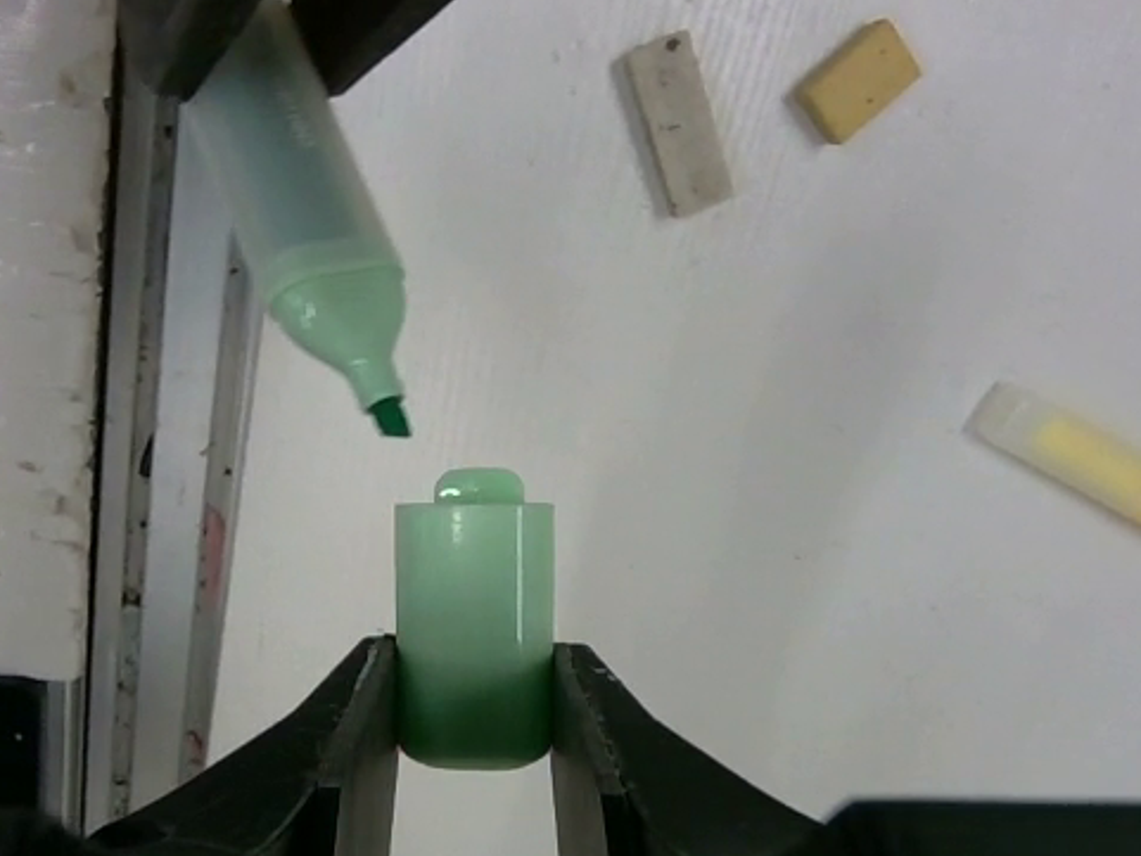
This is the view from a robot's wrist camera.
Q1. Before I do anything, I need to know how wide the small tan eraser at (x=874, y=67) is.
A1. 2.4 cm

Q2. the depth at the green marker at (x=326, y=269)?
A2. 14.1 cm

Q3. i need the depth for the small tan eraser at (x=874, y=67)
A3. 29.4 cm

